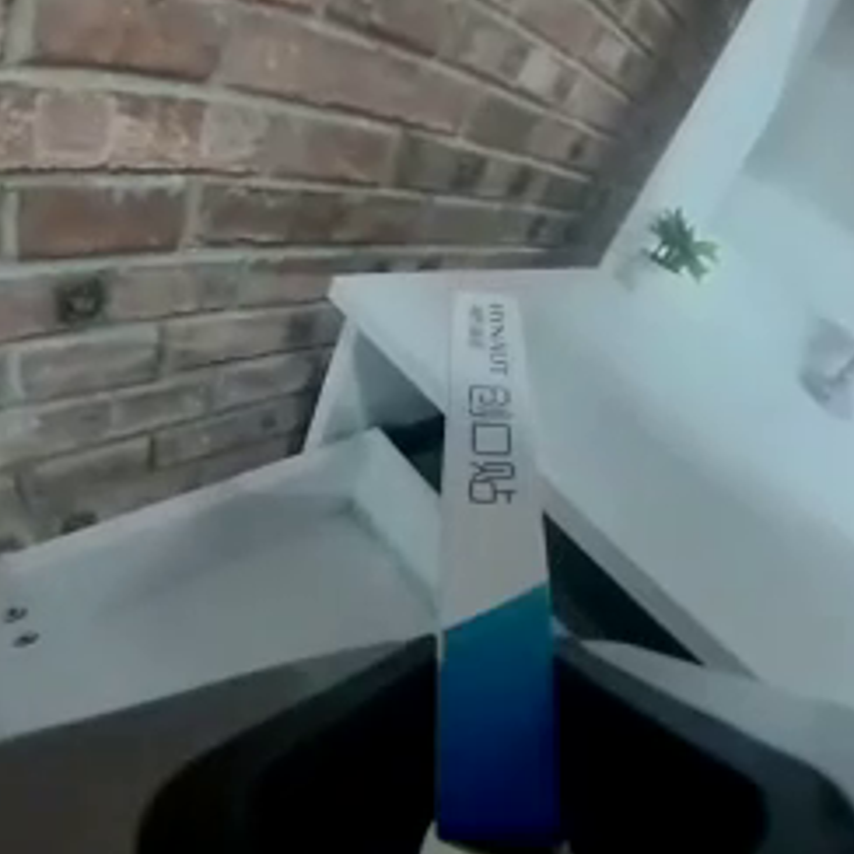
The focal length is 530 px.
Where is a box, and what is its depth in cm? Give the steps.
Position in the image: (502, 551)
Edges: (439, 579), (547, 579)
Size in the image = 547 - 439 = 108 px
True size: about 2.2 cm
Depth = focal length * true size / size in the image = 530 * 2.2 / 108 = 10.8 cm
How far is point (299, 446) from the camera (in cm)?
62.1
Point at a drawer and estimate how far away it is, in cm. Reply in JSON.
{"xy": [180, 593], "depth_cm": 30.7}
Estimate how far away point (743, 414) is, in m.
0.44
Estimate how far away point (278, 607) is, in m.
0.33
